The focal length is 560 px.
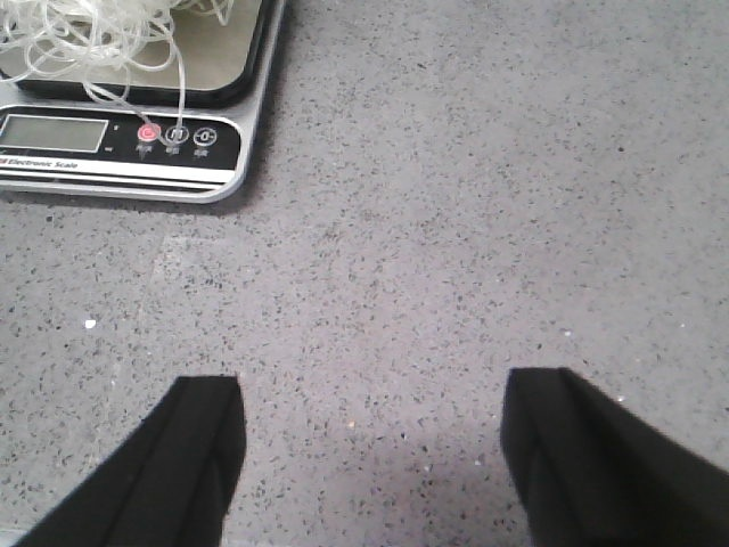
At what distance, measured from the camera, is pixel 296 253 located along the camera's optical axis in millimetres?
282

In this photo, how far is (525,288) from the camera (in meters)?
0.27

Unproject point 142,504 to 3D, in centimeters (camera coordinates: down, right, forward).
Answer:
(3.1, -2.8, 7.2)

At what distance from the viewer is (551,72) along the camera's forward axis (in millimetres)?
349

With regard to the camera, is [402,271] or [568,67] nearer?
[402,271]

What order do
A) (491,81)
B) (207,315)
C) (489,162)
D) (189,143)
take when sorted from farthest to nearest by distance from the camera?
(491,81) > (489,162) > (189,143) > (207,315)

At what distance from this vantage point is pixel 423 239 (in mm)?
287

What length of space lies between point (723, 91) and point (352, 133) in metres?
0.23

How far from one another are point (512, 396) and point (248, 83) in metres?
0.26

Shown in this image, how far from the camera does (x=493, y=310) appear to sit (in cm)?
26.7

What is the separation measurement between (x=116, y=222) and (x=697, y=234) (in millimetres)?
298

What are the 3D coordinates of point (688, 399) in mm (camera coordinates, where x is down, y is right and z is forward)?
(60, 142, 245)

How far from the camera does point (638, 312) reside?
0.874 ft

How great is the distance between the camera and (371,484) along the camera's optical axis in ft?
0.75

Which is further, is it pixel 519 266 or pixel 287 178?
pixel 287 178

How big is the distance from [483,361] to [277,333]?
0.10 m

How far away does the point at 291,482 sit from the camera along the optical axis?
22.8cm

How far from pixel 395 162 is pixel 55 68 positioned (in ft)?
0.61

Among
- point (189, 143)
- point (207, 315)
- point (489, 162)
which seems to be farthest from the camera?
point (489, 162)

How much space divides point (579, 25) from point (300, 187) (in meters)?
0.22

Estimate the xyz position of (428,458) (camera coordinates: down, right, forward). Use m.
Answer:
(0.082, 0.028, 0.233)

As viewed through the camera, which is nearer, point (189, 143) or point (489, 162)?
point (189, 143)

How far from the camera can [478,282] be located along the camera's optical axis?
27.5cm
